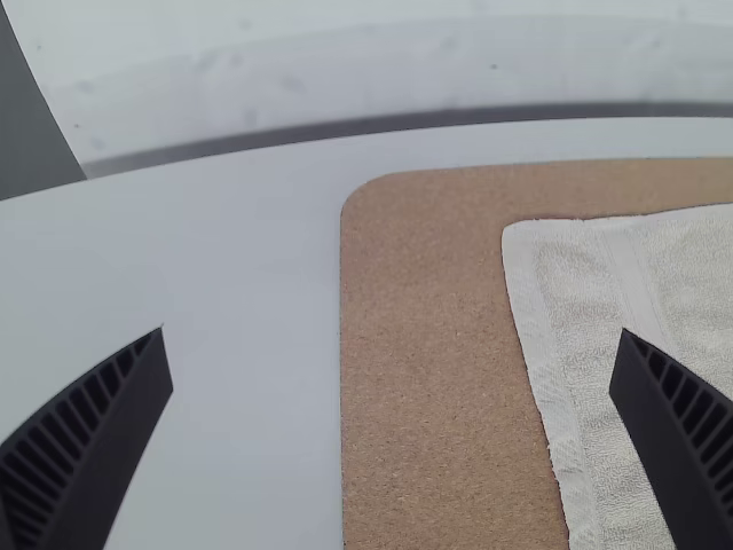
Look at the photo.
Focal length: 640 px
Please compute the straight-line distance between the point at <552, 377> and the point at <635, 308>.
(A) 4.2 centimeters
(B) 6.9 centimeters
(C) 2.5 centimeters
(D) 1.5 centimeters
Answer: B
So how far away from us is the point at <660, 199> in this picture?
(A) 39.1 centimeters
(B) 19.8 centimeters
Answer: A
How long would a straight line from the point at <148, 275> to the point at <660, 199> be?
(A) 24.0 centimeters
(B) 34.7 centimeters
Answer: B
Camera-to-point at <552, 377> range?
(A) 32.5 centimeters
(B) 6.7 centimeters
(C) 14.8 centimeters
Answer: A
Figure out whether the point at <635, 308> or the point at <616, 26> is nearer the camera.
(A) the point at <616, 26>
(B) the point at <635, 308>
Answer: B
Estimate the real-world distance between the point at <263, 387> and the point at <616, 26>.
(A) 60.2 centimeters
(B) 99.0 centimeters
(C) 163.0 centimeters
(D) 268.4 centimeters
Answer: A
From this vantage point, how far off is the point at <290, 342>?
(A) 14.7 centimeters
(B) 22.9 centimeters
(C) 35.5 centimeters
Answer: C
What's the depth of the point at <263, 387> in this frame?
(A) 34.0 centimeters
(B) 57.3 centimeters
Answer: A
